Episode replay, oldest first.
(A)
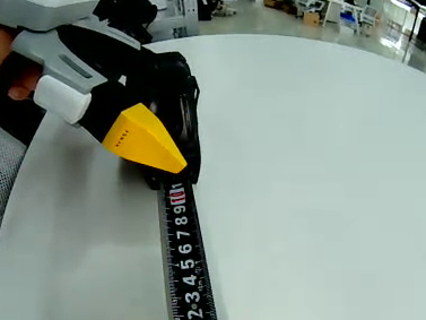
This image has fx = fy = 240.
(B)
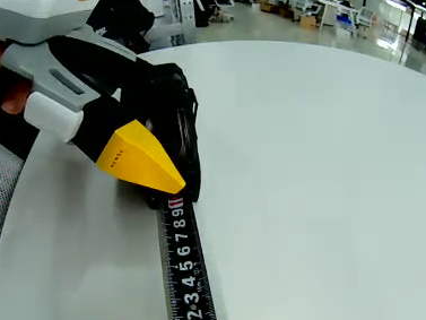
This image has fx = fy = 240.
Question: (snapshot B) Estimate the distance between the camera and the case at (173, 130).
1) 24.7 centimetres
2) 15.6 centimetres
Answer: 2)

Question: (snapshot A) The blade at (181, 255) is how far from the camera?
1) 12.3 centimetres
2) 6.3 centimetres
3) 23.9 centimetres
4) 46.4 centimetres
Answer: 1)

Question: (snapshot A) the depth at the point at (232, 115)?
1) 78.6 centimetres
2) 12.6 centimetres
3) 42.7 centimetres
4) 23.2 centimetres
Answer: 4)

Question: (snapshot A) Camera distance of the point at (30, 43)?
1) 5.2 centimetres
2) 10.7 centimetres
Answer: 2)

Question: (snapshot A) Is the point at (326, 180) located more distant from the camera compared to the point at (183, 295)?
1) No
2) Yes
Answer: 2)

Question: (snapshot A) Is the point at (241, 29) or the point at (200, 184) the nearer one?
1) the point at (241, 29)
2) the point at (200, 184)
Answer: 2)

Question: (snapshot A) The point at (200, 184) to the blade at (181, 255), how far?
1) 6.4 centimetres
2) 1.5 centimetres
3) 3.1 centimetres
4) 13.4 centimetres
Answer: 1)

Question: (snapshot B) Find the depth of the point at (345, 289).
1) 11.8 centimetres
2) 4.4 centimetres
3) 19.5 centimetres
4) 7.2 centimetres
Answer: 1)

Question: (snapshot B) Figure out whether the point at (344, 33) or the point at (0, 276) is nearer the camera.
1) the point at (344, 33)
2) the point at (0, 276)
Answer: 2)

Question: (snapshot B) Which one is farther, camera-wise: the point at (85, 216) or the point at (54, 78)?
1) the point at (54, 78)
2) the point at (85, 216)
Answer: 2)

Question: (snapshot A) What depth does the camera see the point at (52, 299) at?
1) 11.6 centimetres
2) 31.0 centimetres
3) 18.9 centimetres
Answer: 1)

